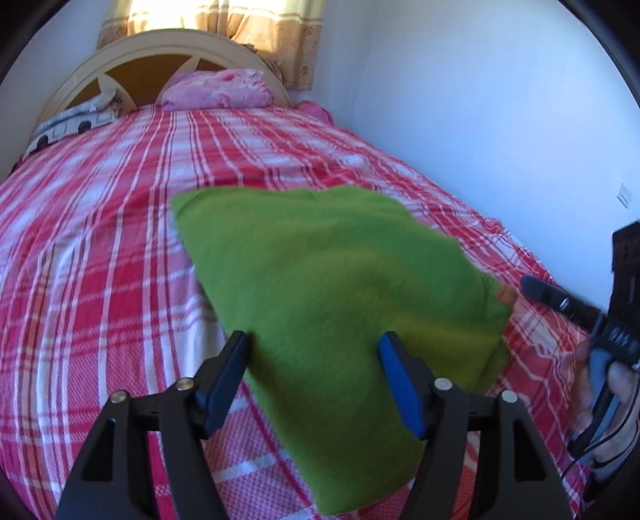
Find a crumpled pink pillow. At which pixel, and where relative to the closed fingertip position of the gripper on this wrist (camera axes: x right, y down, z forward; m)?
(216, 88), offset (-0.457, -0.910, 0.720)

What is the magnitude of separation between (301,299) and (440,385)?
7.5cm

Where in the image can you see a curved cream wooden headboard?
(132, 44)

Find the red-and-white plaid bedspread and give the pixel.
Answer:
(100, 248)

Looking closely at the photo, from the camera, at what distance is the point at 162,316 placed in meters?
0.156

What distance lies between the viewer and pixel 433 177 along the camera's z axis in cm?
136.1

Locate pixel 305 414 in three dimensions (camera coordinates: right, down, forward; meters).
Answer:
(-0.003, 0.063, 0.095)

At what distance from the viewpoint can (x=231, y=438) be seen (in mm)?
108

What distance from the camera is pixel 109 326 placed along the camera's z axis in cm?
13.3

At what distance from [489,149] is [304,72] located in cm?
130.5

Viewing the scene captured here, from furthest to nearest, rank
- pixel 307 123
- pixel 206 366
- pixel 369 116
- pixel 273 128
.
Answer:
pixel 369 116 → pixel 307 123 → pixel 273 128 → pixel 206 366

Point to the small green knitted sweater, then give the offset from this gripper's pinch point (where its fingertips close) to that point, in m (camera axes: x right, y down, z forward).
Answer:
(336,296), offset (0.012, -0.023, -0.011)

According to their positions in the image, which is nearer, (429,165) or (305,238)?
(305,238)

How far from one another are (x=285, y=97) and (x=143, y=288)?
1.712m

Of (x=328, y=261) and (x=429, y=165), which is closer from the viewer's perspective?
(x=328, y=261)

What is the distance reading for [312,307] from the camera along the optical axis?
0.116 metres

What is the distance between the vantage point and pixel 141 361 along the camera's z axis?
12.6 cm

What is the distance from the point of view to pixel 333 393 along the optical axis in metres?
0.096

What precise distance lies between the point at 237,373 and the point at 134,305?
12.7 cm

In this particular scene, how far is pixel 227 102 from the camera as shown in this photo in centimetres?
88.0

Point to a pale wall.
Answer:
(500,100)

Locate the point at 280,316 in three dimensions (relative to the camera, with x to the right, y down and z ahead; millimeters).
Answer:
(-16, 21, 116)
